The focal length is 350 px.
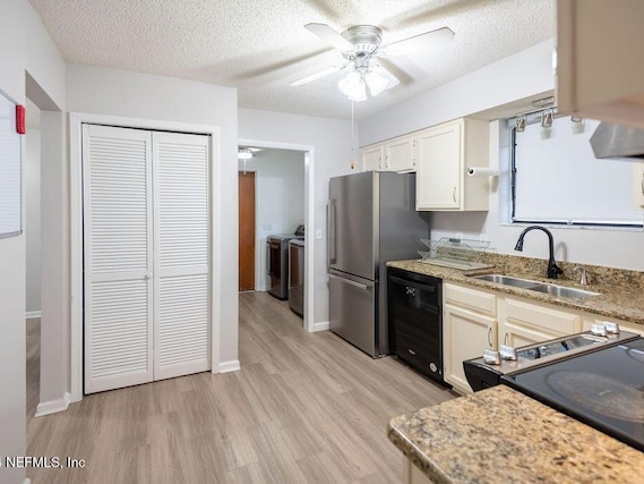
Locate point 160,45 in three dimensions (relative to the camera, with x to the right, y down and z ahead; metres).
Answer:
(-1.06, -1.28, 2.31)

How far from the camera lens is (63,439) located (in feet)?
6.93

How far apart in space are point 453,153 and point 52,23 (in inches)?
112

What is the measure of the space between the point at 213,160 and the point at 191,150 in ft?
0.60

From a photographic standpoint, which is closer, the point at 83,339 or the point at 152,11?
the point at 152,11

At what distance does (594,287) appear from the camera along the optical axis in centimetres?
224

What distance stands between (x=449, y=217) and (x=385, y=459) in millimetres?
2240

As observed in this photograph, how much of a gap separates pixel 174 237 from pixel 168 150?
0.70m

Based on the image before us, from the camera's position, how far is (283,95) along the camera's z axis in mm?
3293

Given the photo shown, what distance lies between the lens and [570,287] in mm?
2285

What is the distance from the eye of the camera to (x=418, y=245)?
3.52 metres

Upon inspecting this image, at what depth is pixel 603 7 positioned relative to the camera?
1.26 ft

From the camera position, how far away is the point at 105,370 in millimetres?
2674

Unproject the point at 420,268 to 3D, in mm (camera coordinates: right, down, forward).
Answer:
(832, 220, 2996)

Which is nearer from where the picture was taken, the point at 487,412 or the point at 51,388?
the point at 487,412

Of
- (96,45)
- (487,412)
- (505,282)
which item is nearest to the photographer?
(487,412)

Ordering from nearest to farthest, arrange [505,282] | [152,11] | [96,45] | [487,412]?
1. [487,412]
2. [152,11]
3. [96,45]
4. [505,282]

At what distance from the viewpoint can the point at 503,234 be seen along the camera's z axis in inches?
115

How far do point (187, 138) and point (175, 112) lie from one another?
0.70 feet

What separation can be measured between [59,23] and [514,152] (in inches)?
129

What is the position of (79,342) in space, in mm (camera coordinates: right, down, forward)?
(-1765, 733, 2568)

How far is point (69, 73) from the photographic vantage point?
252 cm

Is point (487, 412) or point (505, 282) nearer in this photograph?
point (487, 412)
